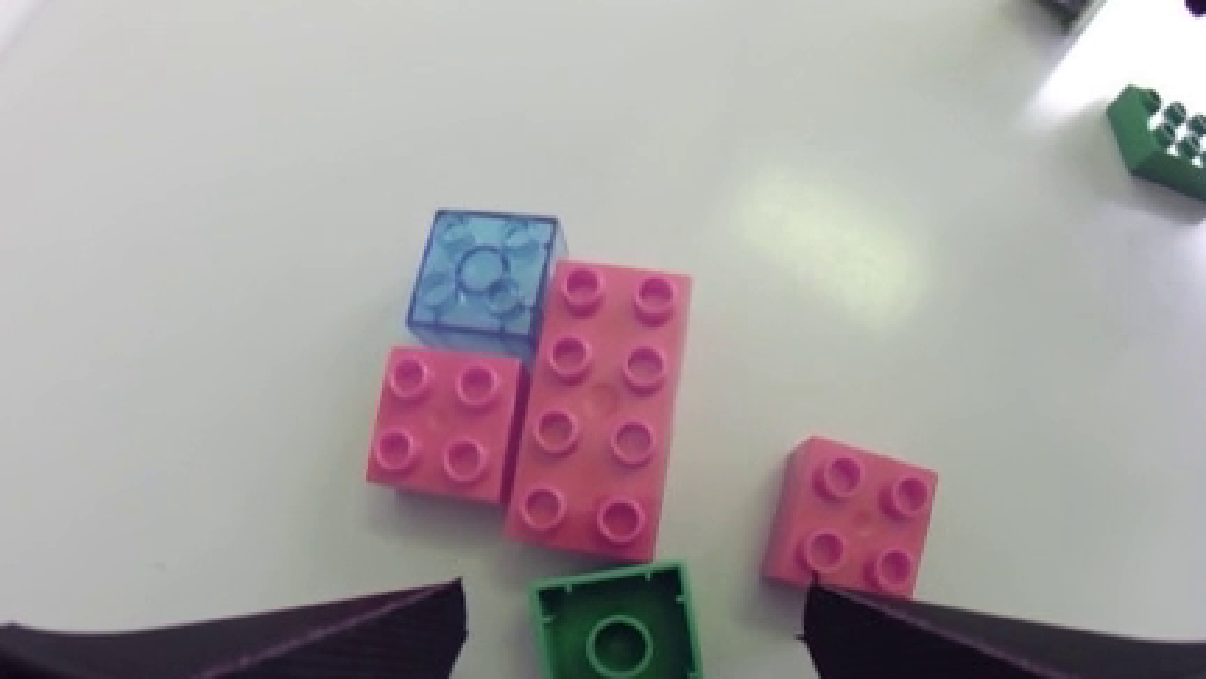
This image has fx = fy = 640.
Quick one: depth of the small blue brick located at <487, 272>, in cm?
14.0 cm
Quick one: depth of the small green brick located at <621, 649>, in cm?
12.6 cm
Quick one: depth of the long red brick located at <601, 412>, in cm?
13.2 cm
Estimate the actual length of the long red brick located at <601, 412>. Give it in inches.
2.5 in
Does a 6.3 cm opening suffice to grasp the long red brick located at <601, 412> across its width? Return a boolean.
True
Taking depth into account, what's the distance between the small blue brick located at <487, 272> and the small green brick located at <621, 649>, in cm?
8.8 cm
